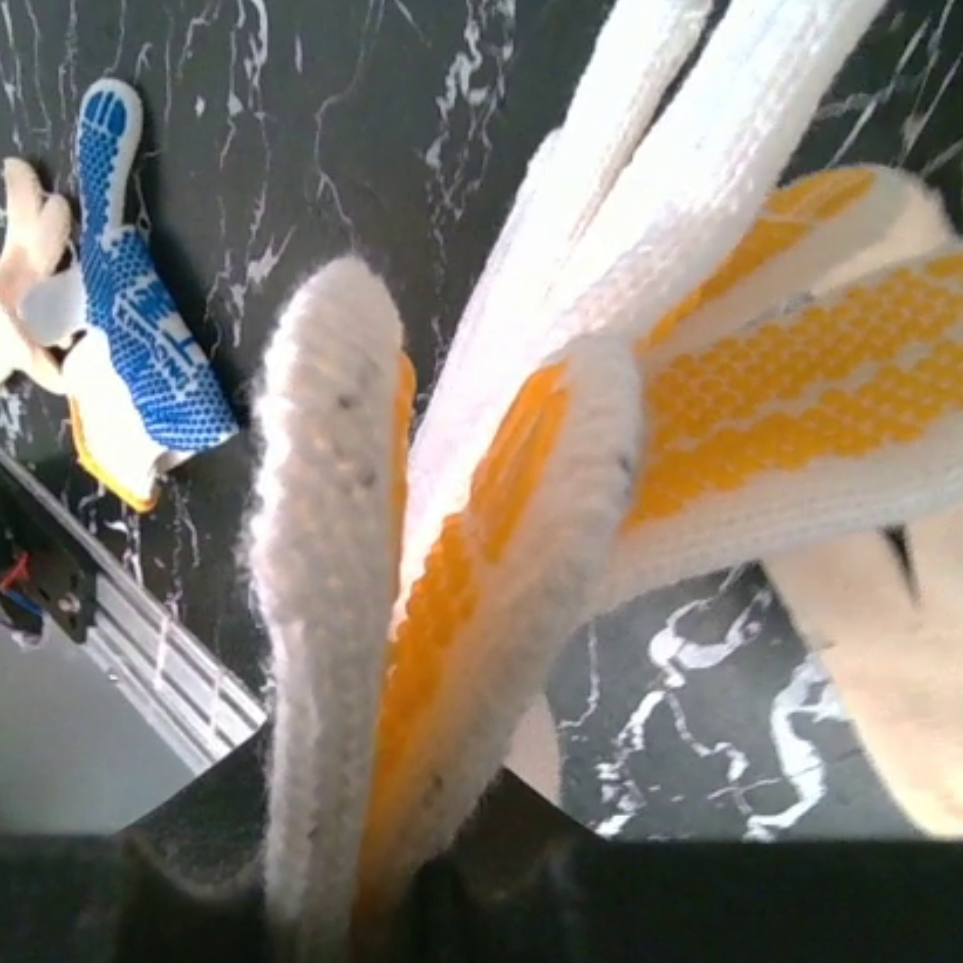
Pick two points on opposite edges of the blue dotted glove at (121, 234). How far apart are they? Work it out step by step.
Physical size ≈ 15.1 cm
Endpoints: (82, 100), (185, 451)
Apparent size = √((185 − 82)² + (451 − 100)²) = 366 px
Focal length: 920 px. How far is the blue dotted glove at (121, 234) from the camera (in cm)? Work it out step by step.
Depth = focal length × physical size / apparent size = 920 × 15.1 / 366 = 38.0 cm
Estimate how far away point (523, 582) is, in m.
0.078
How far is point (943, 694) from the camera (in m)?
0.224
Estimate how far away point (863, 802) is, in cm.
25.6
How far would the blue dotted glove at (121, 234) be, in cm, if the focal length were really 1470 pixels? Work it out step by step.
Depth = focal length × physical size / apparent size = 1470 × 15.1 / 366 = 60.6 cm
